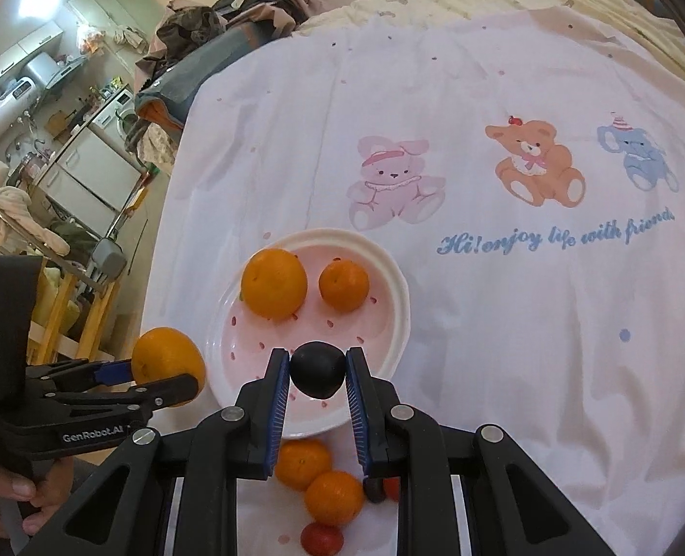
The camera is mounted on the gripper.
depth from camera for the point at 434,110
[cm]
34.1
depth from camera for the point at 174,89
[cm]
39.0
depth from camera for the point at 457,420
[cm]
18.2
depth from camera for the point at 328,212
[cm]
32.3
depth from camera for the point at 185,219
[cm]
36.2
depth from camera for the point at 400,137
[cm]
34.1
Is the point at 562,231 more distant from the camera than 13 centimetres? True or false?
true
